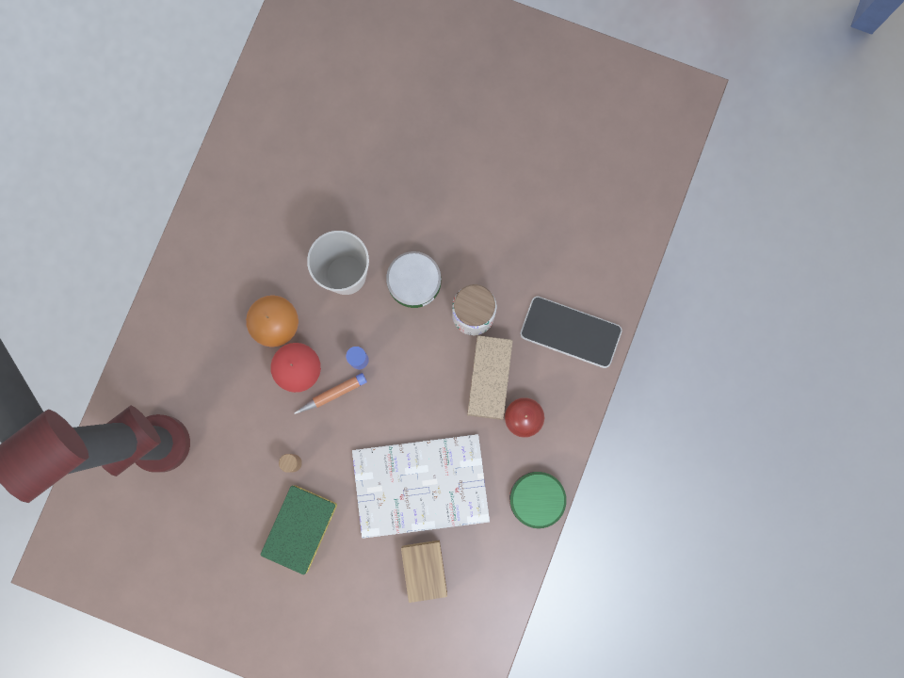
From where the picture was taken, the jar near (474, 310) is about 4.8ft away.
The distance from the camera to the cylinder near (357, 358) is 5.0ft.
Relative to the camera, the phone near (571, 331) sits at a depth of 5.1ft.
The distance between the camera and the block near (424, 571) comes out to 4.9ft.
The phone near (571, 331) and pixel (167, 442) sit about 2.1ft from each other.
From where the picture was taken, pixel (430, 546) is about 4.9ft away.
